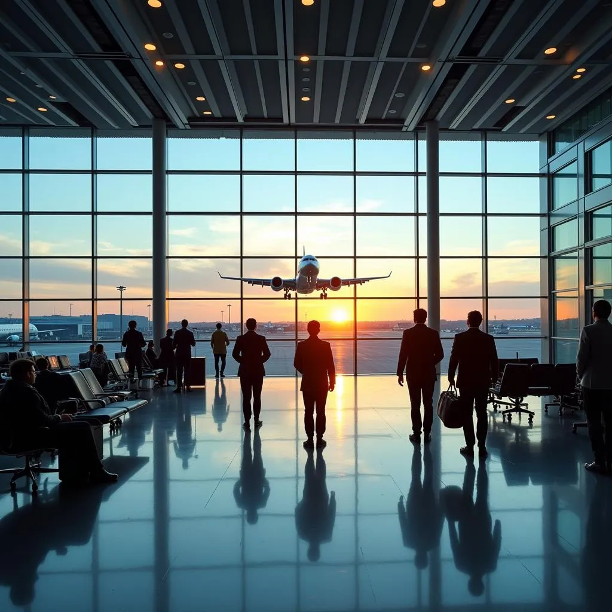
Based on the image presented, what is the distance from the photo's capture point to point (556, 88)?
1184 cm

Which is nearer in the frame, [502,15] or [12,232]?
[502,15]

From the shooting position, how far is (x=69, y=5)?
836 cm

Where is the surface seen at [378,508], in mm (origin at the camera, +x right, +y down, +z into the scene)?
(559, 1575, 3605)

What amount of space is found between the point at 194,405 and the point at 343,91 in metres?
8.80

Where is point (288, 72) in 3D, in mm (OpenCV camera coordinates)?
(-408, -5608, 11133)

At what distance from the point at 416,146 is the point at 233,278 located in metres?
7.20

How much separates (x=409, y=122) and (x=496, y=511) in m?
12.6

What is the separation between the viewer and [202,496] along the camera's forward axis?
3.92 metres

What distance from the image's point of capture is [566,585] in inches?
98.7

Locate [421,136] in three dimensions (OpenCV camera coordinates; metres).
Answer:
(3.72, -5.45, 14.95)

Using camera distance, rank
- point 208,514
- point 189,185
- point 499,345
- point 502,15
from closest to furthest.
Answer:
point 208,514
point 502,15
point 189,185
point 499,345

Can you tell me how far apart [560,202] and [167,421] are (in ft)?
43.5

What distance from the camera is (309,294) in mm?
16047

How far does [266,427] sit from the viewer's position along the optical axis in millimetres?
6695

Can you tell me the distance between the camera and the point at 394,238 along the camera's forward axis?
1449 cm

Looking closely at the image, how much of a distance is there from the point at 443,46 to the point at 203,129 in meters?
7.70

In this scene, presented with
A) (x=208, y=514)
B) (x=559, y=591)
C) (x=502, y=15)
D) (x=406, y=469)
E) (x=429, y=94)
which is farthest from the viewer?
(x=429, y=94)

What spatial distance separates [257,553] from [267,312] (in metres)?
11.7

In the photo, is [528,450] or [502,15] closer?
[528,450]

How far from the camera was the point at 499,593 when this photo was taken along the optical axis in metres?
2.43

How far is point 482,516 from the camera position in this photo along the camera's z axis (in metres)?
3.47

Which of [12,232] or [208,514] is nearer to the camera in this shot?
[208,514]
